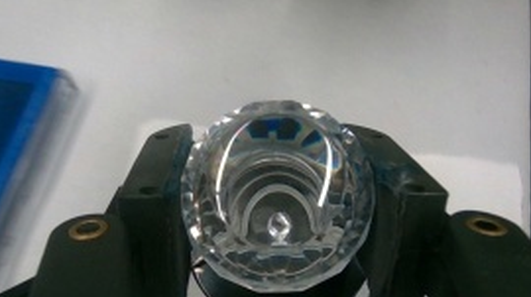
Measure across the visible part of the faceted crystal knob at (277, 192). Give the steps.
True span: about 4.4 cm
Opposite edges: (277, 101), (277, 290)
Span in the image = 290 - 101 = 189 px
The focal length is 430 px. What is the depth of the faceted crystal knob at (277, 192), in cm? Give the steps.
Distance from the camera = focal length * true span / span in the image = 430 * 4.4 / 189 = 10.0 cm
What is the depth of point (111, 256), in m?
0.072
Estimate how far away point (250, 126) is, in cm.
10.1
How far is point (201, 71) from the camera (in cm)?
18.8
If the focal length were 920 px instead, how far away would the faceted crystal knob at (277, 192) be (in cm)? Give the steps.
Distance from the camera = focal length * true span / span in the image = 920 * 4.4 / 189 = 21.4 cm
